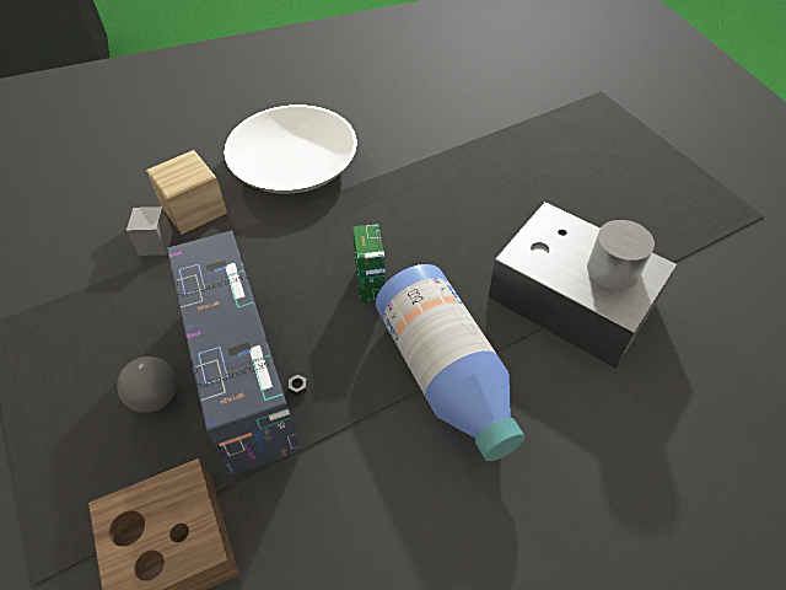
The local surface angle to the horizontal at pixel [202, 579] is 90°.
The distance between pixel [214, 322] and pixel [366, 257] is 12.3 centimeters.
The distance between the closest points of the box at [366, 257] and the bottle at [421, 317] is 2.1 centimeters.
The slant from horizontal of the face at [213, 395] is 0°.
